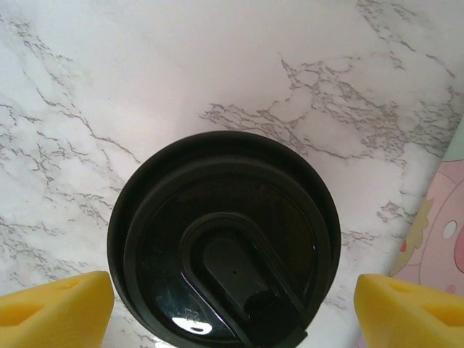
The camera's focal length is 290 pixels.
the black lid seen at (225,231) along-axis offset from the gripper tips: 13 mm.
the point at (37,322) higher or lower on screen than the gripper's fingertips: Lower.
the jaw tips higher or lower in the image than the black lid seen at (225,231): Lower.
